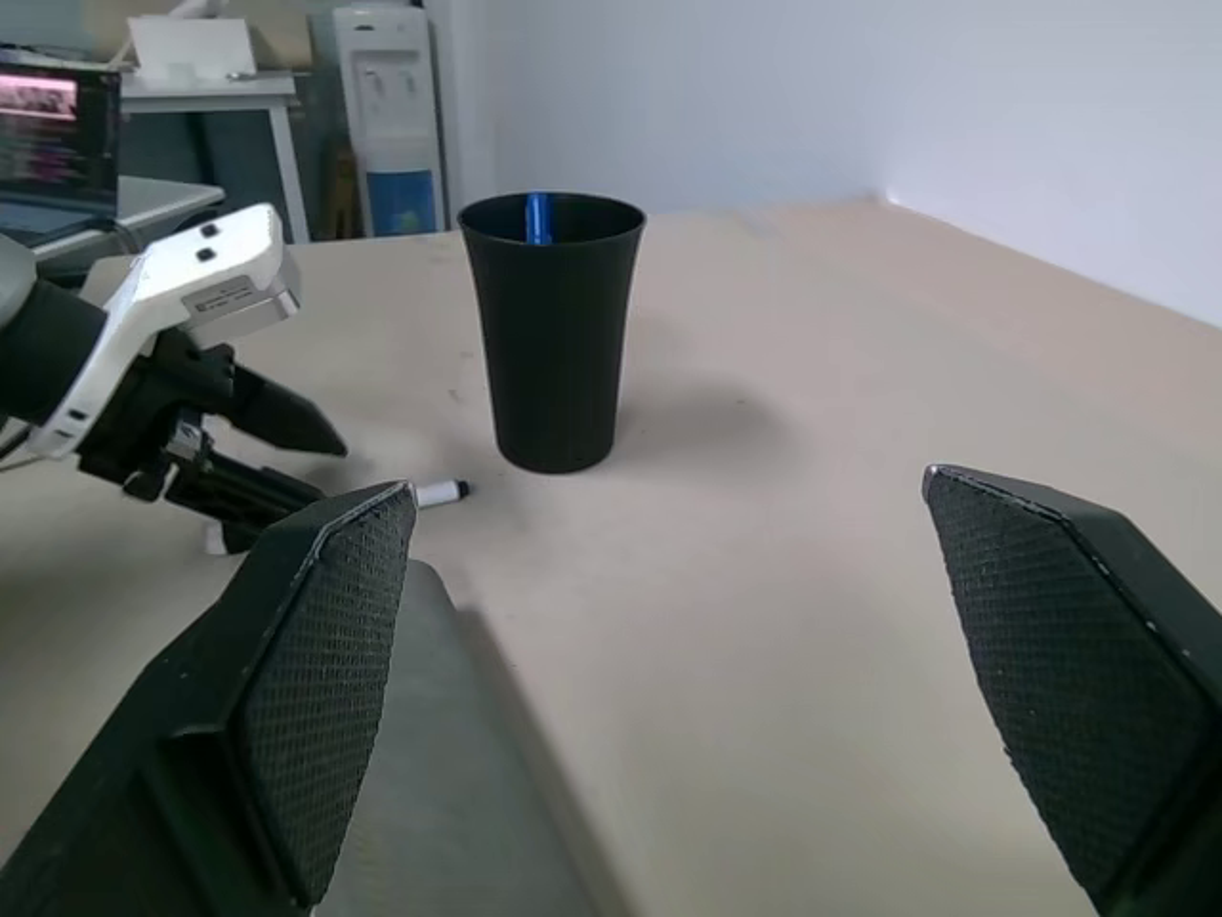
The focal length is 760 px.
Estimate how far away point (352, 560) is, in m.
0.081
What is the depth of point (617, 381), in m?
0.365
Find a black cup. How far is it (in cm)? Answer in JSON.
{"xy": [531, 323], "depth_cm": 32.4}
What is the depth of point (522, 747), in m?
0.230
